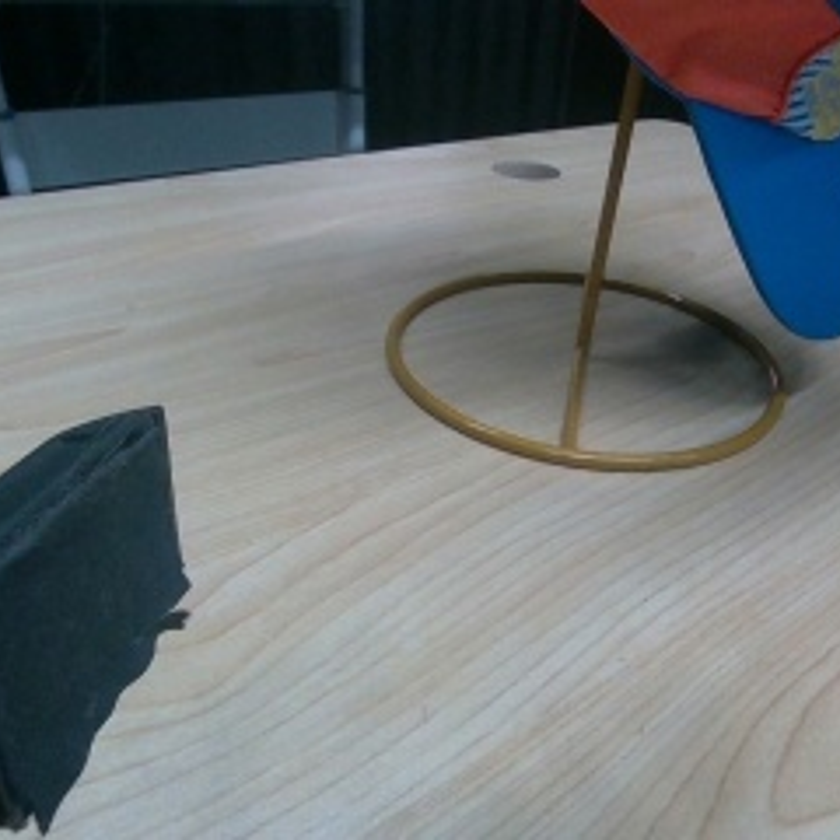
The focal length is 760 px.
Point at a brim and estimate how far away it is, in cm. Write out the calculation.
Location: (778, 173)
Edges: (766, 124), (836, 334)
Apparent size = sqrt((836 - 766)**2 + (334 - 124)**2) = 221 px
Real size ~ 7.6 cm
Depth = focal length * real size / apparent size = 760 * 7.6 / 221 = 26.1 cm
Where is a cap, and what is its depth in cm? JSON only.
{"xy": [764, 61], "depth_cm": 21.8}
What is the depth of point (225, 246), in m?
0.40
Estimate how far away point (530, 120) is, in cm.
263.1
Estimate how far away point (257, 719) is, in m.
0.17
